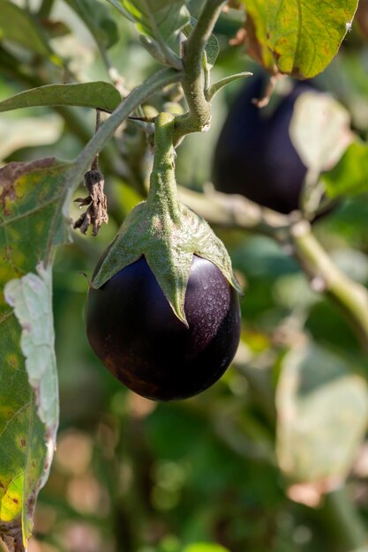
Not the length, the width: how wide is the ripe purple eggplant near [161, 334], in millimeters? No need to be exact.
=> around 80 millimeters
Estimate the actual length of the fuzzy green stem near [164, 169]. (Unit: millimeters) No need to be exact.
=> around 56 millimeters
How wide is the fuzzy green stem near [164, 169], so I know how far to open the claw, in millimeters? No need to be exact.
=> around 11 millimeters
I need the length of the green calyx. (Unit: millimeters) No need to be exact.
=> around 110 millimeters
